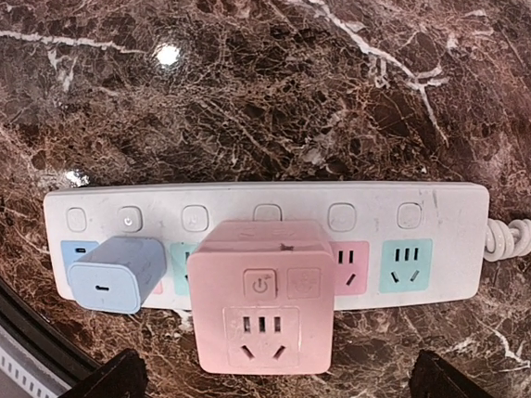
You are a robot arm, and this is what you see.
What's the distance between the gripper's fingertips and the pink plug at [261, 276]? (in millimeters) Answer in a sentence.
Measured at the fingertips, my distance to the pink plug at [261, 276] is 39 millimeters.
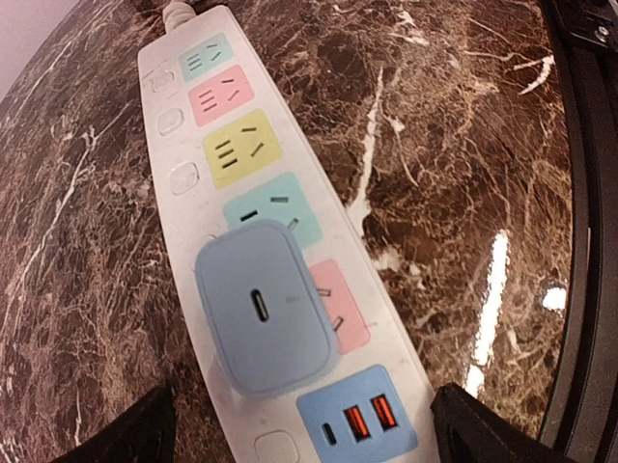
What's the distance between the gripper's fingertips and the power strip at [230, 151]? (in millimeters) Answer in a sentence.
Measured at the fingertips, my distance to the power strip at [230, 151] is 114 millimeters.
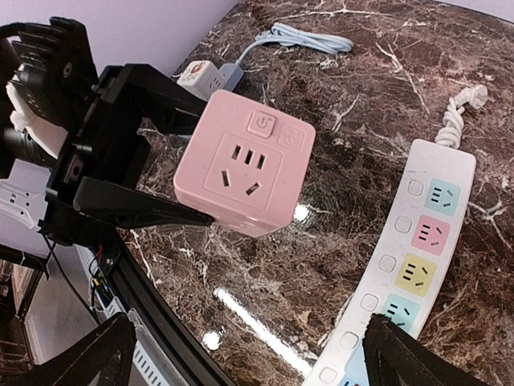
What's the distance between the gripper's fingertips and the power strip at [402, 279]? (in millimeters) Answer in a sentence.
Measured at the fingertips, my distance to the power strip at [402, 279] is 199 millimeters.
